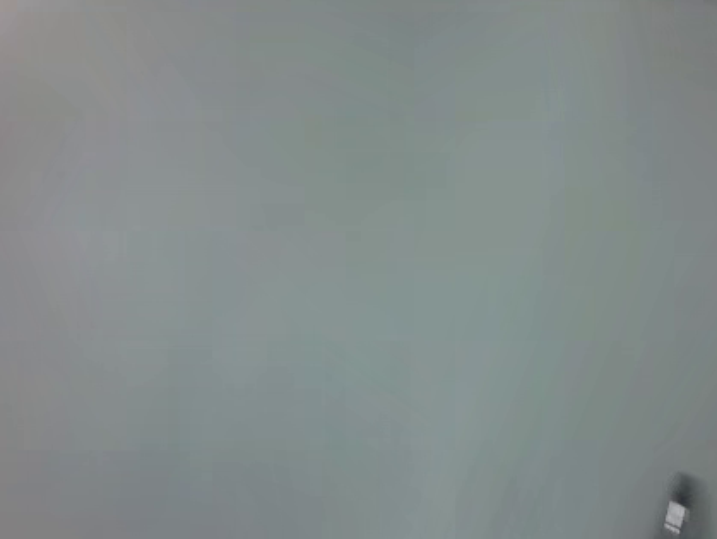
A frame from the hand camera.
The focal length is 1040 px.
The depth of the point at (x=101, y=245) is 34.1 cm.
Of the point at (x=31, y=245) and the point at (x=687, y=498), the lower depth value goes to the point at (x=687, y=498).
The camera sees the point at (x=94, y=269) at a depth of 34.0 cm.
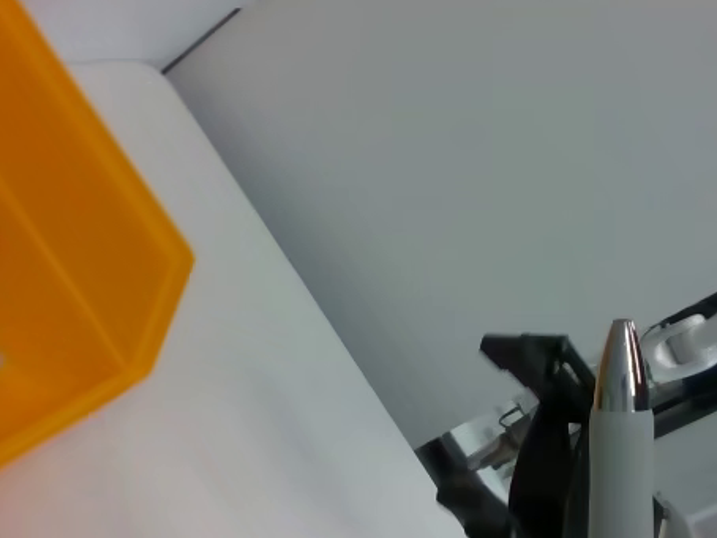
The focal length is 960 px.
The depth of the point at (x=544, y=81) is 72.7 cm.
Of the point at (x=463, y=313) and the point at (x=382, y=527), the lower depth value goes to the point at (x=382, y=527).
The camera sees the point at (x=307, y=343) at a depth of 75.2 cm.
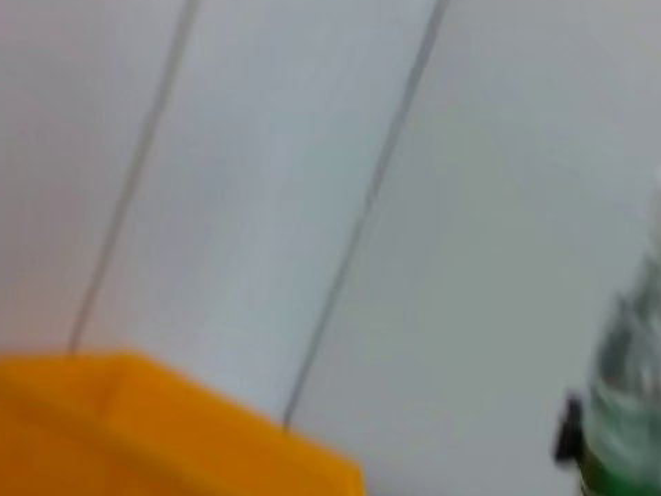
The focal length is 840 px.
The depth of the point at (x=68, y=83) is 45.1 cm.
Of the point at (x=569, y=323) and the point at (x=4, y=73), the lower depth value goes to the point at (x=4, y=73).
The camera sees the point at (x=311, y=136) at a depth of 71.2 cm.
